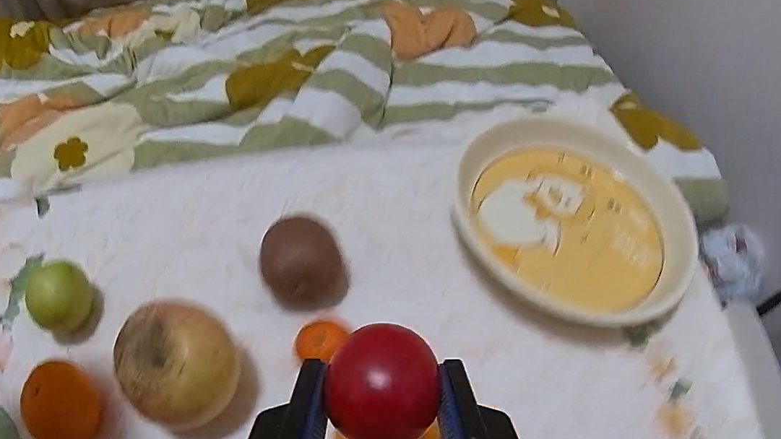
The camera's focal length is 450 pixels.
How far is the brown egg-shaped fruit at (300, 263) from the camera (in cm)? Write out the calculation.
True size ~ 5.1 cm
Edges: (262, 279), (340, 248)
Apparent size = sqrt((340 - 262)**2 + (279 - 248)**2) = 84 px
Depth = focal length * true size / apparent size = 450 * 5.1 / 84 = 27.3 cm
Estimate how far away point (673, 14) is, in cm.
70.3
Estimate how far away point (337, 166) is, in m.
0.36
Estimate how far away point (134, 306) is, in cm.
28.3
